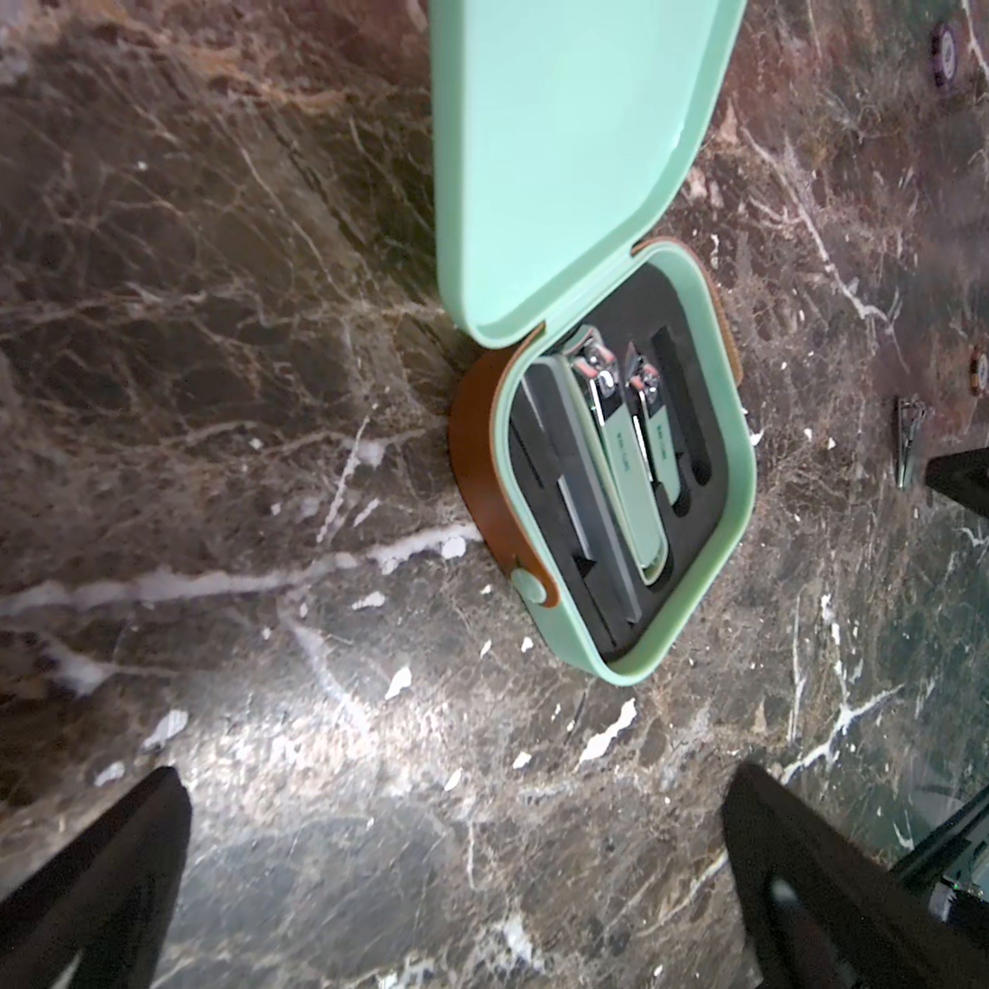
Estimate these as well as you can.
Q: The loose nail clipper at pixel (x=907, y=442) would end up on which side, left or right, if the picture were turned through 180°?
A: left
Q: To drag the loose nail clipper at pixel (x=907, y=442) toward the centre of the photo, which way should it be pulled, right or left?
A: left
